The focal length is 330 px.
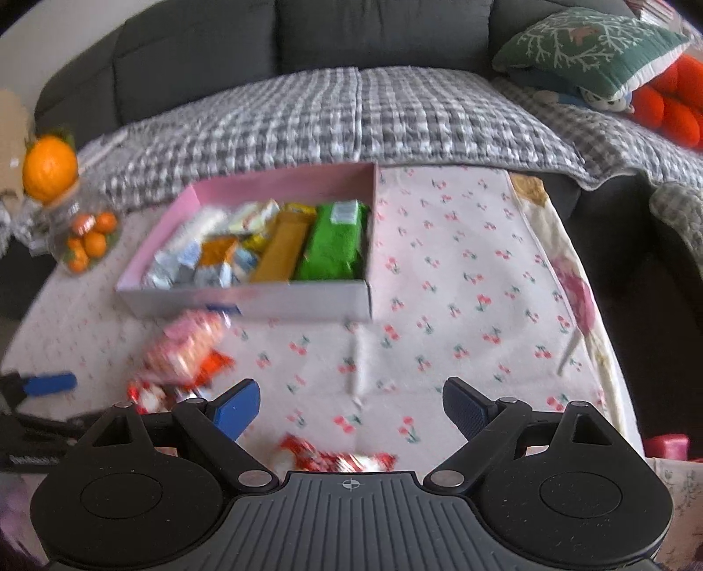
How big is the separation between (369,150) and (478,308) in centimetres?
25.1

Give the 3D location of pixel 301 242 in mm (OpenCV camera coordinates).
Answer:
(-46, -55, 288)

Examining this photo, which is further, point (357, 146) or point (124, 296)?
point (357, 146)

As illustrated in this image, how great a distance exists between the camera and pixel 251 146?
15.81 inches

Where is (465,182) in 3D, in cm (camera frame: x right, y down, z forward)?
(13.9, -15.0, 36.9)

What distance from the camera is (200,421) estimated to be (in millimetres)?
76

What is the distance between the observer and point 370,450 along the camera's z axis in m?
0.20

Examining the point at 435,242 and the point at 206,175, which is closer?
the point at 435,242

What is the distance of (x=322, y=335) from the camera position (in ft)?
0.84

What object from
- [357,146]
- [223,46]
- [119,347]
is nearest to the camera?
[119,347]

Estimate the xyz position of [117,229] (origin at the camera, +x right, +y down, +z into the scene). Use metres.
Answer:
(-0.366, -0.115, 0.406)

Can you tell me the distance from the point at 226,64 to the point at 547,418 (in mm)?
998

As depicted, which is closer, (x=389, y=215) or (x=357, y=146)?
(x=389, y=215)

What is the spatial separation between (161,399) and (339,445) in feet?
0.45

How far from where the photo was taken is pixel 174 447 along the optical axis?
0.257 ft

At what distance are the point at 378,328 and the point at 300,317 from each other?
2.49 inches

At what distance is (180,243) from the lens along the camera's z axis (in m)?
0.30

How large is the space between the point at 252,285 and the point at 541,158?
0.40m

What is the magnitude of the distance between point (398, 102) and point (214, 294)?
1.281 feet

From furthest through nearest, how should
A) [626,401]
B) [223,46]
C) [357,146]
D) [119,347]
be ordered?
[223,46]
[357,146]
[119,347]
[626,401]

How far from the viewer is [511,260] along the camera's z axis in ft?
0.93

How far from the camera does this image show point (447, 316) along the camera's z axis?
25.6 cm

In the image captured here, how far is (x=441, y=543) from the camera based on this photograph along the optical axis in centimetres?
4.0
